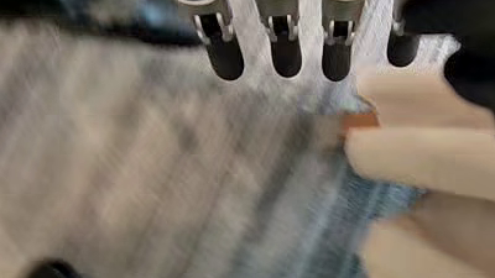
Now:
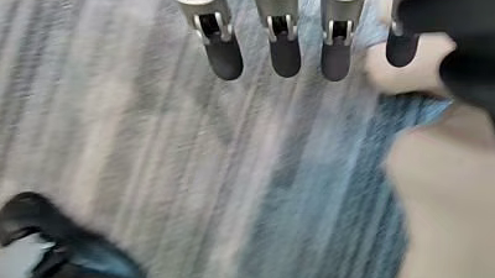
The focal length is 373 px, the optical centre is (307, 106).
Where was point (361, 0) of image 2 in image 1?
on the gripper
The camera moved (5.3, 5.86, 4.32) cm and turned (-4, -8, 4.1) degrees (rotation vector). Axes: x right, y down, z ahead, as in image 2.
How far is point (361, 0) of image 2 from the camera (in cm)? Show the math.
Same point in image 1: it moves with the camera, so can't triangulate
Estimated depth ≈ 13.7 cm
